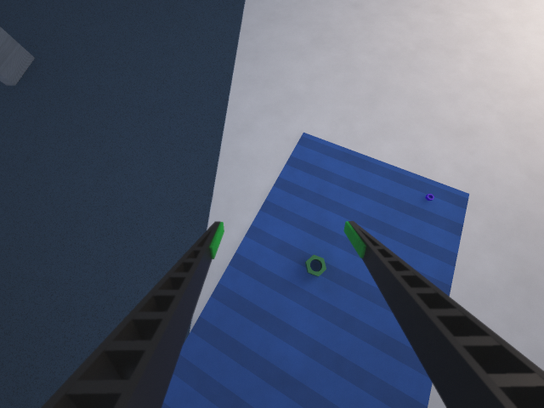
Judging by eye, the nut located at column 320, row 261 is 282 mm from the camera.
Judging by eye, point column 272, row 343 is 258 mm from the camera.
Judging by eye, point column 107, row 277 is 1101 mm from the camera.
Judging by eye, point column 465, row 155 is 346 mm from the camera.
Judging by eye, point column 396, row 33 is 472 mm from the camera.
Judging by eye, point column 418, row 19 is 487 mm from the camera.
The nearer to the camera, of point column 14, row 269 and point column 19, row 91, is point column 14, row 269.
As the crow flies, point column 396, row 33 to the nut located at column 320, row 261 is 569 mm.
